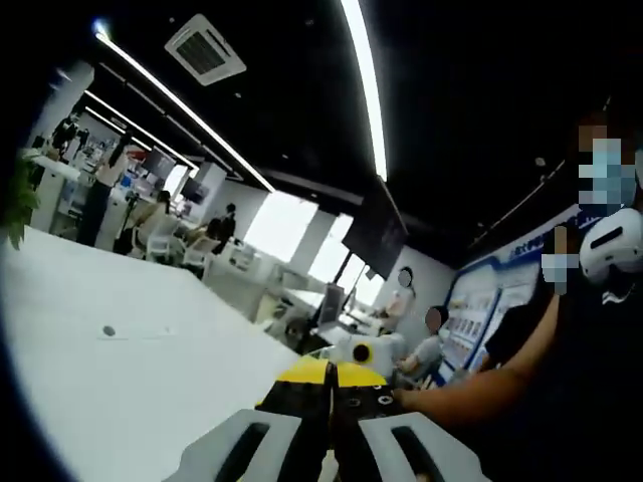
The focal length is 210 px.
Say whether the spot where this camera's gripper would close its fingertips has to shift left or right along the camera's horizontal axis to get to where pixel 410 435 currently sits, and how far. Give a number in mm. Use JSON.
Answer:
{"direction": "right", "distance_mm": 26}

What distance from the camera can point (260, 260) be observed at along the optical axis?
4606 mm

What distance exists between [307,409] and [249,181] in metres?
6.494

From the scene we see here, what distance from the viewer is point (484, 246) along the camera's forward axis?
305.3 cm

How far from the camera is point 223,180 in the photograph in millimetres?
5586

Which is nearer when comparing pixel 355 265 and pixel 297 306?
pixel 297 306

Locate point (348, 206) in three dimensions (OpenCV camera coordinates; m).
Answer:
(0.353, -1.278, 4.732)

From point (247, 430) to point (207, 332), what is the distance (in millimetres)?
735

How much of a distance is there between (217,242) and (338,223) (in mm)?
3085

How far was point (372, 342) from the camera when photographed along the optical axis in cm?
23.3

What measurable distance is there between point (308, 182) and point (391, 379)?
15.163 ft

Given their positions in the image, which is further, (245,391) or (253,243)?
(253,243)

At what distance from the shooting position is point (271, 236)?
5368mm

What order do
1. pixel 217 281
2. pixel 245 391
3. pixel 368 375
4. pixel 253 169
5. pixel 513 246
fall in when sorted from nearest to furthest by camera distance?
pixel 368 375, pixel 245 391, pixel 217 281, pixel 513 246, pixel 253 169

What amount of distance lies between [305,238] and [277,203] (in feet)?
4.521

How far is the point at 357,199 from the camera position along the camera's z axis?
4.205 m

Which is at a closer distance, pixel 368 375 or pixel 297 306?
pixel 368 375

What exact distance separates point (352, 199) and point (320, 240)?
1.379 m

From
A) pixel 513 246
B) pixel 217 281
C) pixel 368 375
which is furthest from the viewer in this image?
pixel 513 246

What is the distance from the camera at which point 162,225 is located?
6.367 feet

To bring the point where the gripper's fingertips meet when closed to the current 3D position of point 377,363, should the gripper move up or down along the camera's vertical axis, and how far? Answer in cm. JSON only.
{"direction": "down", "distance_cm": 6.5}

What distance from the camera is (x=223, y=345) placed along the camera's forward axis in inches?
23.88

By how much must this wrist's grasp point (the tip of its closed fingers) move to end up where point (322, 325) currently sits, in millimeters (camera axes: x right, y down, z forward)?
(-48, 250, 858)

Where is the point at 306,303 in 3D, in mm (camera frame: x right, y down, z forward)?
(-275, 443, 2250)

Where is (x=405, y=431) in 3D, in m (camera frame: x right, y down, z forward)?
(0.022, 0.052, 0.047)

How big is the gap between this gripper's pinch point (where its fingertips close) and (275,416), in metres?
0.071

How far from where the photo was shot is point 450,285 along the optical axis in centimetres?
425.7
